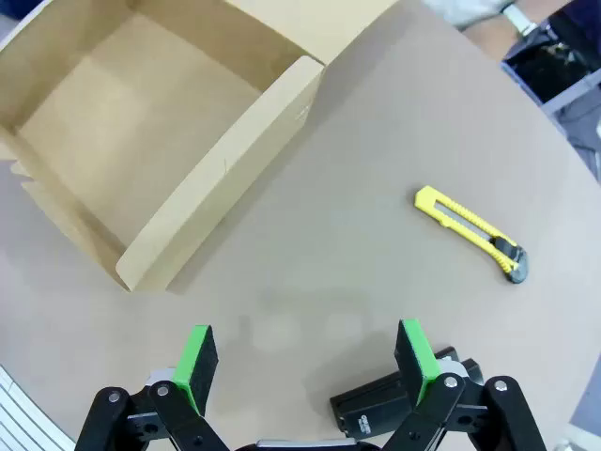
Q1. Kindly provide the distance between the knife @ [470, 234] and the surface at [240, 177]. [mm]
A1. 207 millimeters

Q2. From where this photo was taken, how far away is the stapler @ [376, 409]? [mm]
A2. 222 millimeters

Q3. Quick one: depth of the knife @ [470, 234]? [mm]
A3. 285 millimeters

Q4. Please determine how far apart the surface at [159, 240] and the stapler @ [376, 409] are. [mm]
A4. 188 millimeters

Q5. From the camera, how far is the surface at [454, 226]? [mm]
A5. 284 millimeters

Q6. Let me know the depth of the surface at [562, 78]. [mm]
A6. 1199 millimeters

